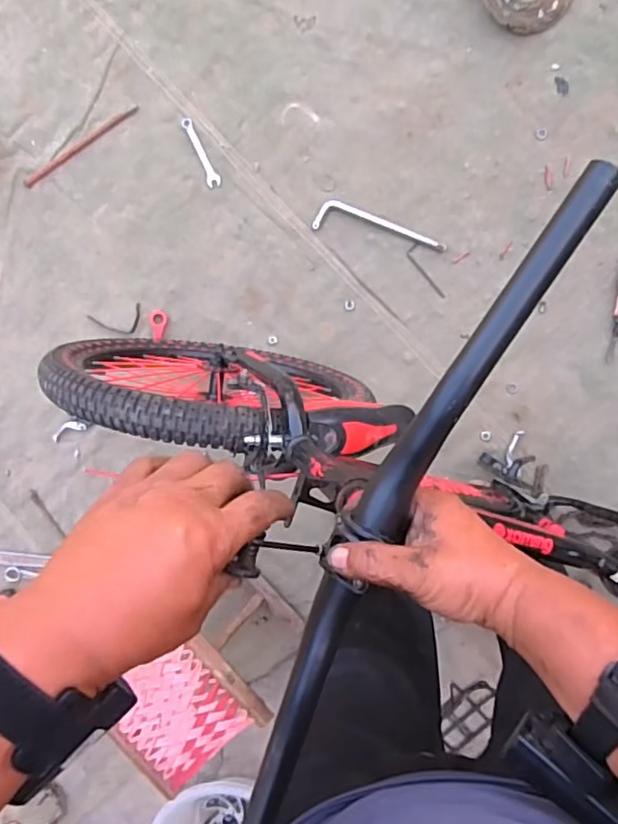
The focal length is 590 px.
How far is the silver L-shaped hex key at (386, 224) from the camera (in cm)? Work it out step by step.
Edges: (311, 224), (445, 247)
Physical size across the view ≈ 25.9 cm
Size in pixels = √((445 - 311)² + (247 - 224)²) = 136 px
Depth = focal length · physical size / size in pixels = 590 · 25.9 / 136 = 112.4 cm
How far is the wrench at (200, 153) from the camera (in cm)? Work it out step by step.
Edges: (185, 117), (216, 188)
Physical size across the view ≈ 15.1 cm
Size in pixels = √((216 - 185)² + (188 - 117)²) = 77 px
Depth = focal length · physical size / size in pixels = 590 · 15.1 / 77 = 115.7 cm
